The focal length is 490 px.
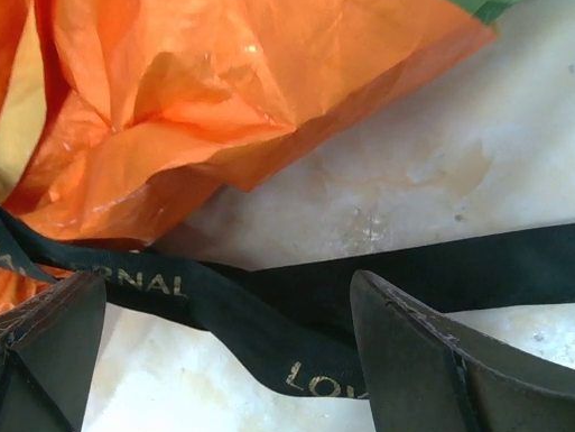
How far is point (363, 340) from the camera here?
0.463 feet

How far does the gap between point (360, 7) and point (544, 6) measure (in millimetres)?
96

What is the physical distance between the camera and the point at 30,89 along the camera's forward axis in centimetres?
16.6

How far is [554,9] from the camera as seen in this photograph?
0.174 m

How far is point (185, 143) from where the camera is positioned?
0.122 m

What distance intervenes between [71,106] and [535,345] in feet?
0.588

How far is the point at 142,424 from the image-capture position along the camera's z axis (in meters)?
0.215

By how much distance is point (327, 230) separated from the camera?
0.637ft

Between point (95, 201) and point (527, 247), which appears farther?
point (527, 247)

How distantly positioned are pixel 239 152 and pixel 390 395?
0.069m

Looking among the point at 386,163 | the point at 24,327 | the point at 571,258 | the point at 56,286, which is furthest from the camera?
the point at 386,163

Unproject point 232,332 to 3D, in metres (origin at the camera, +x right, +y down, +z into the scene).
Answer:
(-0.019, 0.040, 0.163)

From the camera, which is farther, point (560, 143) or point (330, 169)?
point (330, 169)

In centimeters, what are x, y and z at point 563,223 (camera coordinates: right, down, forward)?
(9.0, 0.3, 16.9)

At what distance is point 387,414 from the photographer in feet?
0.389

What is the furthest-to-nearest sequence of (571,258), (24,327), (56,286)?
(571,258)
(56,286)
(24,327)

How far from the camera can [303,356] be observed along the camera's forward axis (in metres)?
0.154

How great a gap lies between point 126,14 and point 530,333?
0.530 feet

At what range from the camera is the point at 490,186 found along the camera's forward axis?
0.177m

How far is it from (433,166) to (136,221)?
0.108 metres

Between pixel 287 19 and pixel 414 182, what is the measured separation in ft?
0.300

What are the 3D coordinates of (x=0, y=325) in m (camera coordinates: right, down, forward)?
(-0.058, 0.022, 0.092)
